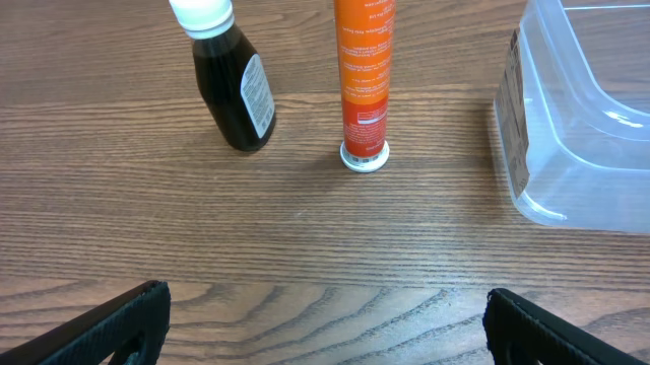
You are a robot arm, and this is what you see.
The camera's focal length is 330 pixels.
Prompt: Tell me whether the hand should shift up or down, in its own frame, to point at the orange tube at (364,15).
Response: up

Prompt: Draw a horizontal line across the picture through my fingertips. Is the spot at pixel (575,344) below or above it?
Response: below

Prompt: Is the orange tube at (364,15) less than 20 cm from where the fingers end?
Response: yep

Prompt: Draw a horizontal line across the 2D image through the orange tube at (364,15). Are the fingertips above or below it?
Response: below

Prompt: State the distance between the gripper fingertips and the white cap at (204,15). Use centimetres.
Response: 15.3 cm

